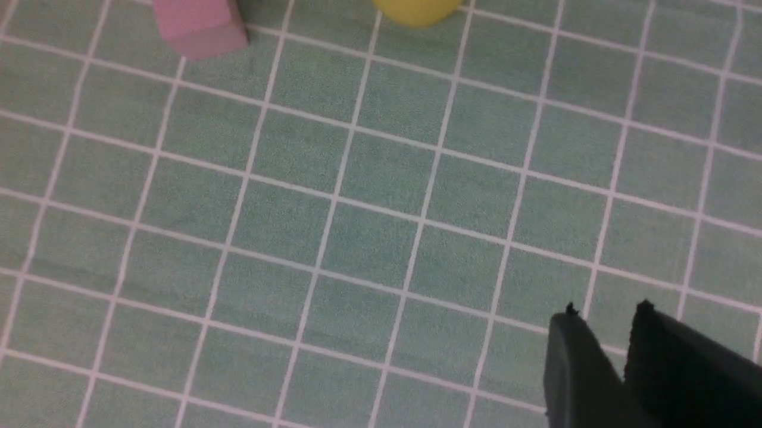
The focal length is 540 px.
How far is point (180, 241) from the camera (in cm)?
30.3
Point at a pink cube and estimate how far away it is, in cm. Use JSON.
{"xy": [202, 28], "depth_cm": 26.7}
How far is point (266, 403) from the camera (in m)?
0.294
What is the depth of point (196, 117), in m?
0.303
